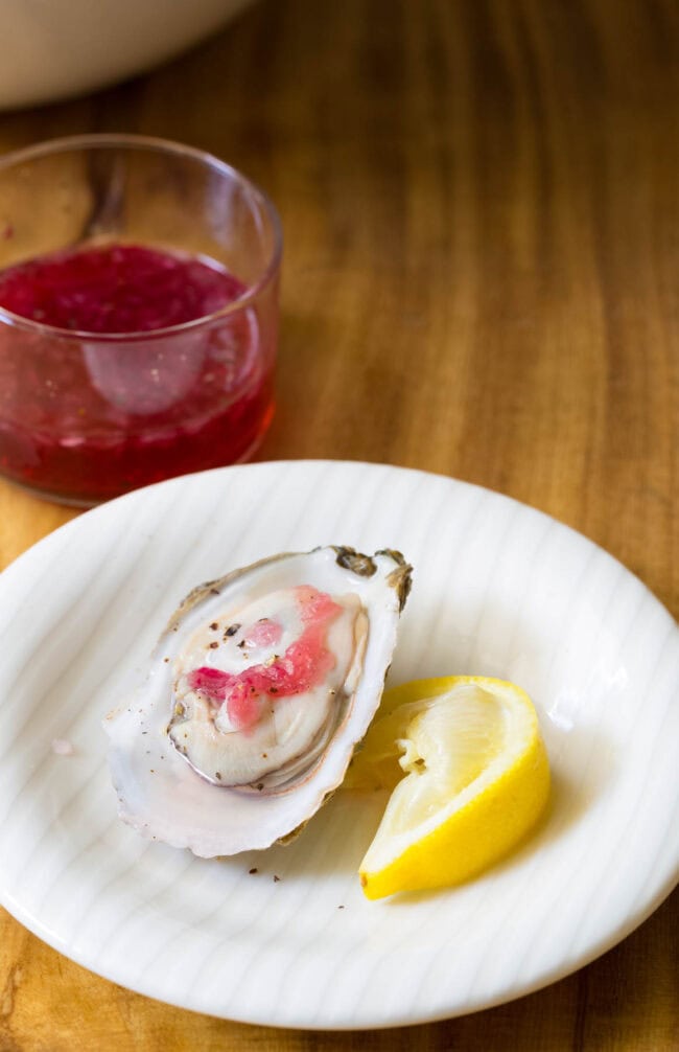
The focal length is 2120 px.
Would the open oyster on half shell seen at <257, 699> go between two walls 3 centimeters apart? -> No.
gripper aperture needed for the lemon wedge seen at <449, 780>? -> 4.0 centimeters.
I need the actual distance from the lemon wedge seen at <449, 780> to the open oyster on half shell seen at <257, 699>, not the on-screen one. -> 4.6 centimeters.
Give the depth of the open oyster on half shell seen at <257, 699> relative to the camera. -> 46.0 centimeters.
